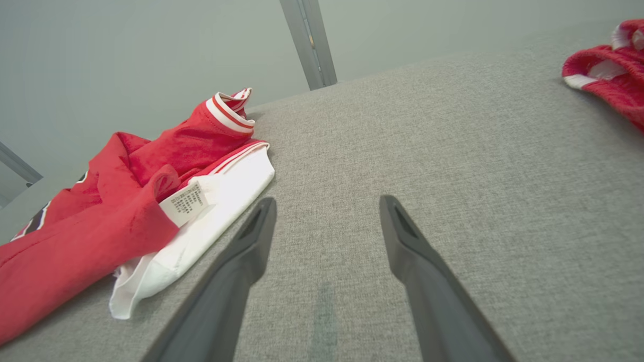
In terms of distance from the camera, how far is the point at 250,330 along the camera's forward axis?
139 mm

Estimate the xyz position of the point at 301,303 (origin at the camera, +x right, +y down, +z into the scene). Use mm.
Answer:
(-11, 67, 141)

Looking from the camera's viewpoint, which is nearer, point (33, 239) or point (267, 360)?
point (267, 360)

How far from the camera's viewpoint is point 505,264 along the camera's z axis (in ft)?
0.42

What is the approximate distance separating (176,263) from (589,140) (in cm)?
28.3

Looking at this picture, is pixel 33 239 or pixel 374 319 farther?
pixel 33 239

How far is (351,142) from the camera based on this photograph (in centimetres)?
22.9

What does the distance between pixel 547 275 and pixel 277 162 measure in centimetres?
19.7

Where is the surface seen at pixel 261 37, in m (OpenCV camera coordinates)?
(-0.135, -0.322, 0.586)

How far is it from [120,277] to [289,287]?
11.0cm

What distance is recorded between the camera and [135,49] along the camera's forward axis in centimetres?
59.2

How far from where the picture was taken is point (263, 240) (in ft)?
0.29

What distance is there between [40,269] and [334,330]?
0.723ft

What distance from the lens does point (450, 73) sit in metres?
0.28

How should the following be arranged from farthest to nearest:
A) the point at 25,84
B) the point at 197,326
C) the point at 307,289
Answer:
the point at 25,84, the point at 307,289, the point at 197,326

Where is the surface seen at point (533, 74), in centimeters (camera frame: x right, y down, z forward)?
(19.3, -9.7, 23.7)

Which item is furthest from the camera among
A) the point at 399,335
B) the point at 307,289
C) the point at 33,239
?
the point at 33,239

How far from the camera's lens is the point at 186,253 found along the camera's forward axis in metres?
0.18

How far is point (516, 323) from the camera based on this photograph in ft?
0.37

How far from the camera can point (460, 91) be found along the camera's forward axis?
24.5cm

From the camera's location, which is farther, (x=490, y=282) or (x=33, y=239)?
(x=33, y=239)

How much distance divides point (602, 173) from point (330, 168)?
168 mm

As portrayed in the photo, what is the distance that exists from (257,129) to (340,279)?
214 mm
